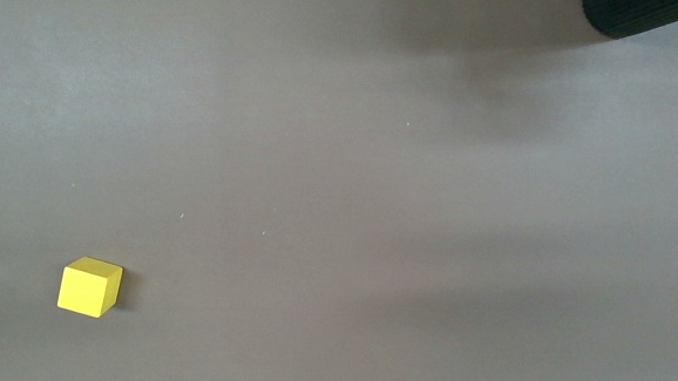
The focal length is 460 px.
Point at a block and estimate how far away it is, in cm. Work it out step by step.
Position in the image: (89, 285)
Endpoints: (62, 279), (116, 294)
Size in the image = √((116 - 62)² + (294 - 279)²) = 56 px
Actual size ≈ 6.1 cm
Distance = focal length · actual size / size in the image = 460 · 6.1 / 56 = 50.1 cm
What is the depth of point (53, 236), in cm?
54.0
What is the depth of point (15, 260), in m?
0.55
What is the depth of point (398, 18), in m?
0.49
